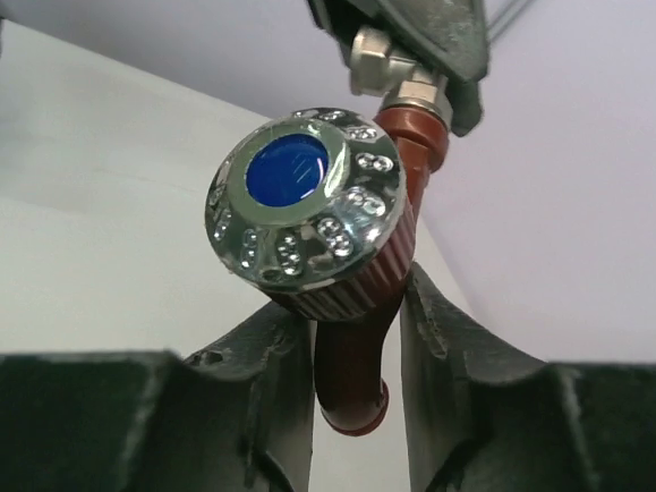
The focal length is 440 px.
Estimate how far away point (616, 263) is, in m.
0.669
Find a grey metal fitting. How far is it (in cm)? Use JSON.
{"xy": [383, 69], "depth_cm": 15.5}
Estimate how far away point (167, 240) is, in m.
0.464
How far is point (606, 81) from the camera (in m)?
0.722
